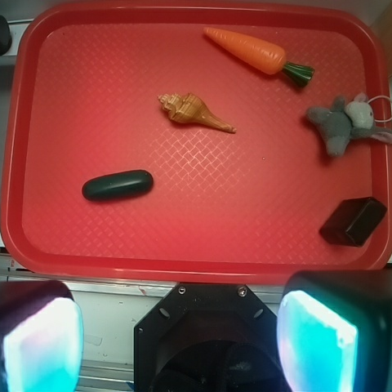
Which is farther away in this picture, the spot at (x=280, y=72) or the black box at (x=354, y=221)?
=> I think the spot at (x=280, y=72).
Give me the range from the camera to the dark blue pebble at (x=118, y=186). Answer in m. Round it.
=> The dark blue pebble at (x=118, y=186) sits about 0.26 metres away.
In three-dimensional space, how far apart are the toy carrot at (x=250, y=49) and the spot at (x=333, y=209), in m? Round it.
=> 0.19 metres
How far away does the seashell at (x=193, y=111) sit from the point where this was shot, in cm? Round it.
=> Close to 27 centimetres.
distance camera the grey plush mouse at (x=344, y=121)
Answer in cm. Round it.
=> About 28 centimetres.
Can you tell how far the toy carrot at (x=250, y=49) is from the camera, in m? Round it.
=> Depth: 0.29 metres.
